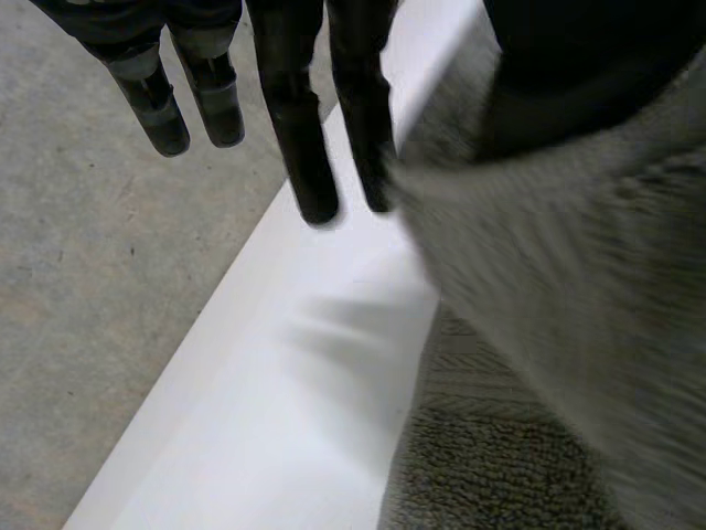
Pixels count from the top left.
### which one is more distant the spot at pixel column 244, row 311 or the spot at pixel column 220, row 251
spot at pixel column 220, row 251

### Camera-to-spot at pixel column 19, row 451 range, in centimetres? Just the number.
42.7

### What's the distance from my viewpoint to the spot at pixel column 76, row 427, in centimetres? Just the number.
45.2

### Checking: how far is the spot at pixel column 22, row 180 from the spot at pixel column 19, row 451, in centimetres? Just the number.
26.8

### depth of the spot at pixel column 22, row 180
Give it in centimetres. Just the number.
42.3

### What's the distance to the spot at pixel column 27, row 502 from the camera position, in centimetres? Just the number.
43.1

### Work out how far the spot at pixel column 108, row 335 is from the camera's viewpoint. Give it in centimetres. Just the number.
46.6

